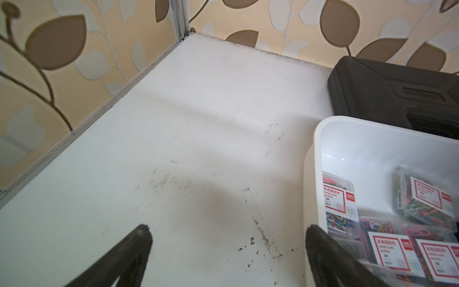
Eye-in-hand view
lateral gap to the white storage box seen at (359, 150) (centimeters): 19.7 to the right
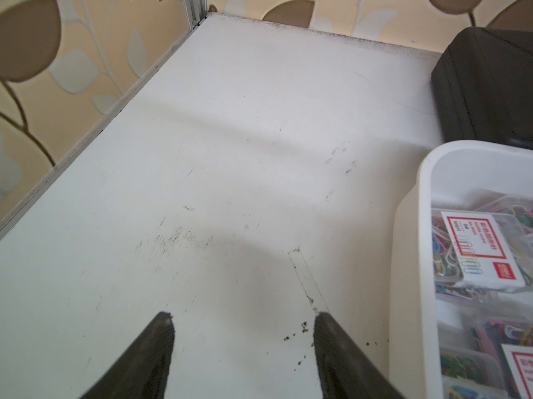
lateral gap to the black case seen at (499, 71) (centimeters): 26.4 to the right
